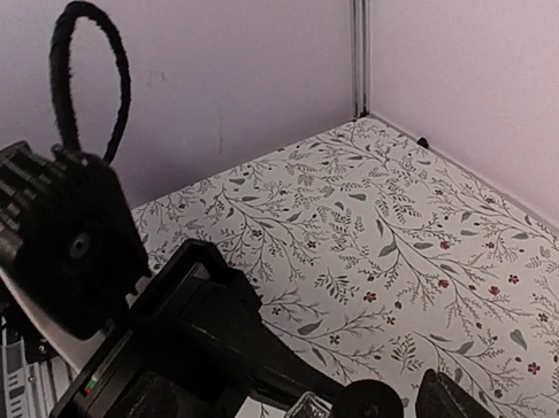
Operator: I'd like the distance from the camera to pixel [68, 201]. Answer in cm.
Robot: 7.7 centimeters
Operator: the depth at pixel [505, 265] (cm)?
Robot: 50.0 centimeters
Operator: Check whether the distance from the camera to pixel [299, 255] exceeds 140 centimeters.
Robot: nope
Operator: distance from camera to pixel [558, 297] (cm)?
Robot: 44.0 centimeters
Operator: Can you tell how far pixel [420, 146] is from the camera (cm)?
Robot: 75.3 centimeters
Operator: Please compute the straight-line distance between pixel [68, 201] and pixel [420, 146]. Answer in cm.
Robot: 76.4 centimeters
